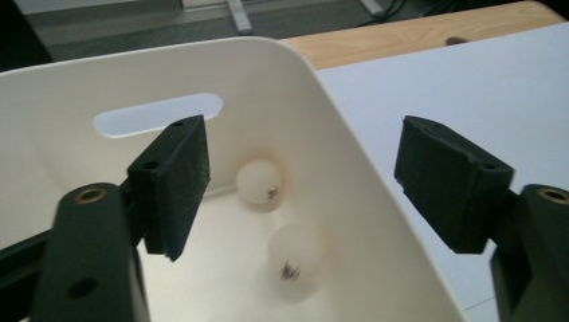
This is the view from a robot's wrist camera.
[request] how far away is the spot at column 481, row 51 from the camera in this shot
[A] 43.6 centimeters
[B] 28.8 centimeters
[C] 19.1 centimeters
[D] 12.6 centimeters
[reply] [A]
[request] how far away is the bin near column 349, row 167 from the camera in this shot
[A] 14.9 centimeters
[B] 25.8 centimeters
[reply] [A]
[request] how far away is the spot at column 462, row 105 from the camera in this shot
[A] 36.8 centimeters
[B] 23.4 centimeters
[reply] [A]
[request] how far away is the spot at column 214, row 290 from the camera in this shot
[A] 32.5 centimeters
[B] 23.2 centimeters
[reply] [B]
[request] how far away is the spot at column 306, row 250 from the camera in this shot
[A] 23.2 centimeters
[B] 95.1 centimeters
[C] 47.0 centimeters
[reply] [A]
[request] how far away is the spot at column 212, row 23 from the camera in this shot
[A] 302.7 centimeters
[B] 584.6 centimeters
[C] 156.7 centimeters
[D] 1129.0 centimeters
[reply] [C]
